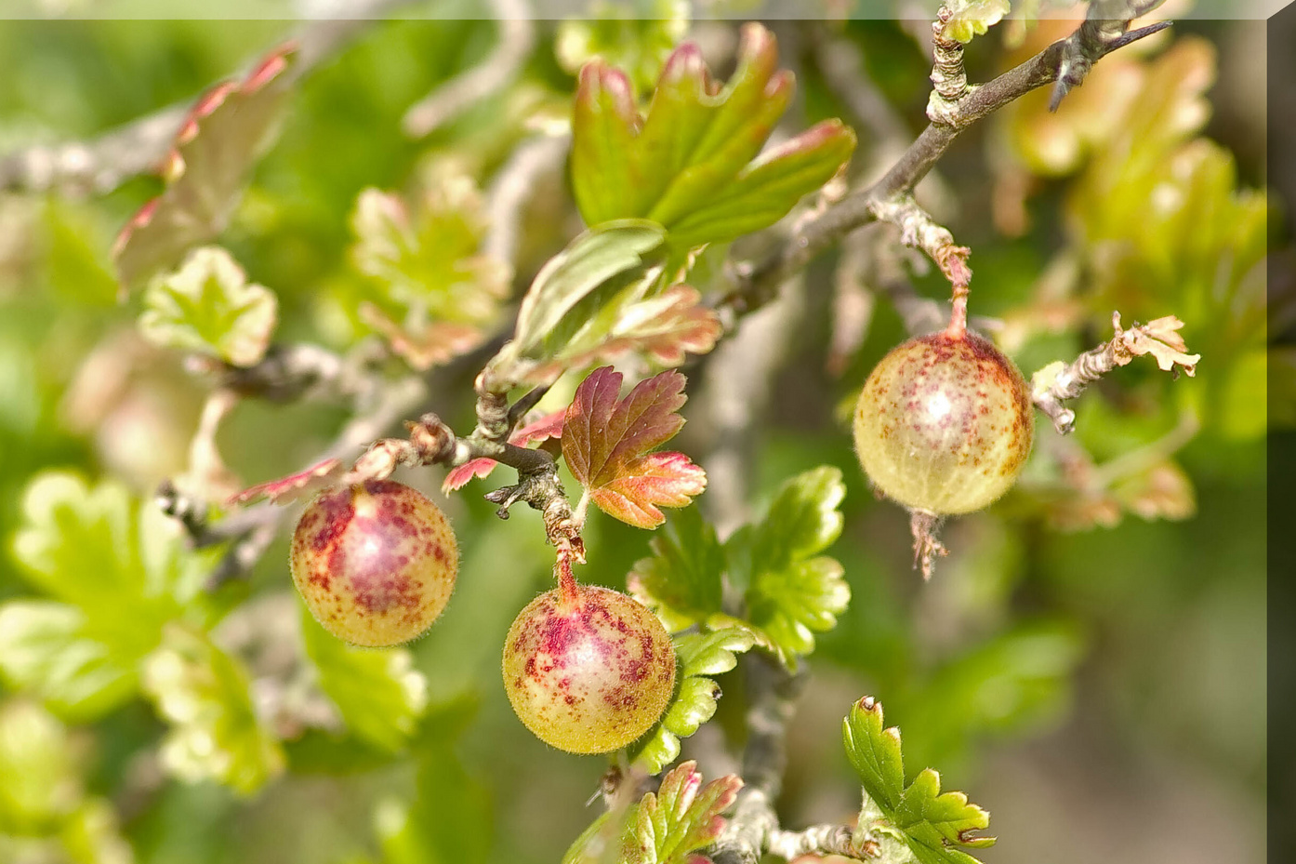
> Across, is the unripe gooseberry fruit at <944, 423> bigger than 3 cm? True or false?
false
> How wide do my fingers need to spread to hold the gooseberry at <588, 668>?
approximately 1.4 cm
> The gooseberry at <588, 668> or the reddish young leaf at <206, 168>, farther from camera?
the reddish young leaf
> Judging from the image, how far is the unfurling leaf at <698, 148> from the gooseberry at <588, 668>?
approximately 4.7 cm
